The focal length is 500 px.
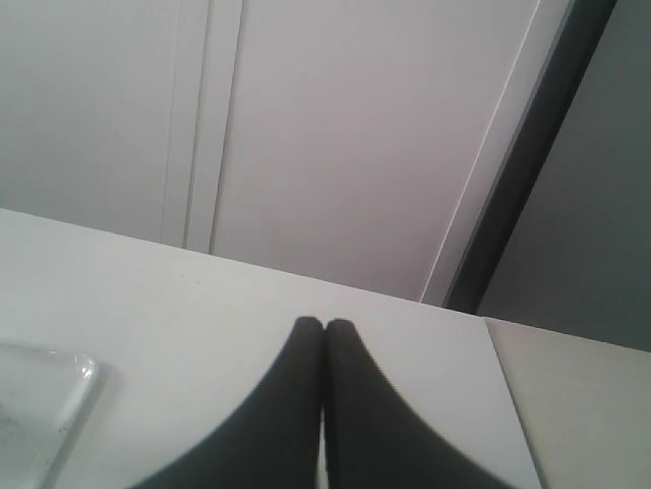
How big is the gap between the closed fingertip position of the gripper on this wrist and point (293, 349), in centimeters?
2.4

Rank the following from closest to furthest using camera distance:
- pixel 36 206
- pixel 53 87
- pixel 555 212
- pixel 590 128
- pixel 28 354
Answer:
pixel 28 354, pixel 590 128, pixel 555 212, pixel 53 87, pixel 36 206

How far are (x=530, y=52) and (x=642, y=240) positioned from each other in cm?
43.4

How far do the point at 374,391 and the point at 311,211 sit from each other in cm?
110.7

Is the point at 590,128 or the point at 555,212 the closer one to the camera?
the point at 590,128

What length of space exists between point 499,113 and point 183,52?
671 mm

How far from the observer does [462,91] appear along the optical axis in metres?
1.030

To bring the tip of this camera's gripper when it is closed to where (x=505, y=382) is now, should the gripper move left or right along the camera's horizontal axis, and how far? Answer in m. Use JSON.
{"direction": "right", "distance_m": 0.230}

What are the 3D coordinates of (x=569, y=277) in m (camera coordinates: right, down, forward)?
(0.521, 0.115, 1.075)

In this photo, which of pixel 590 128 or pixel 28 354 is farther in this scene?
pixel 590 128

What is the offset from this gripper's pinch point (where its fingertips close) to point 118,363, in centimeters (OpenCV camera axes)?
(-21.6, 11.5, 41.1)

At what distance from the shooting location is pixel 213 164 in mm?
1165

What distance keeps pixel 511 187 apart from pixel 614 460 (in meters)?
0.596

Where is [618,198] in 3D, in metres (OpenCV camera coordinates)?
(0.574, -0.050, 0.986)

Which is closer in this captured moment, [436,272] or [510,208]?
[510,208]

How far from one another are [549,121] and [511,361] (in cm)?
51.5

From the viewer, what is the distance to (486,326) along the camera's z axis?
29.12 inches

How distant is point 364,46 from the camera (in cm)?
102.0

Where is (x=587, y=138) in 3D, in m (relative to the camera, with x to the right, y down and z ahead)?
(0.500, -0.162, 0.961)

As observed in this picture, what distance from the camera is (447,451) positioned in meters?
0.069

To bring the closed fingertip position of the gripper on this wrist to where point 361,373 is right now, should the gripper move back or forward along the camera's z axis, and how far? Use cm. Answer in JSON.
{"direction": "back", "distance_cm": 3.0}

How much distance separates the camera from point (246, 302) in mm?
665

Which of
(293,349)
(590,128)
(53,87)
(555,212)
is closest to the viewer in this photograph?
(293,349)

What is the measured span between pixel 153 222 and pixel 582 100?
0.982m

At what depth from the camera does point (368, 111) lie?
107.3 centimetres

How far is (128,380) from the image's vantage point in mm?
515

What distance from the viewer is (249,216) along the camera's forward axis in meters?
1.215
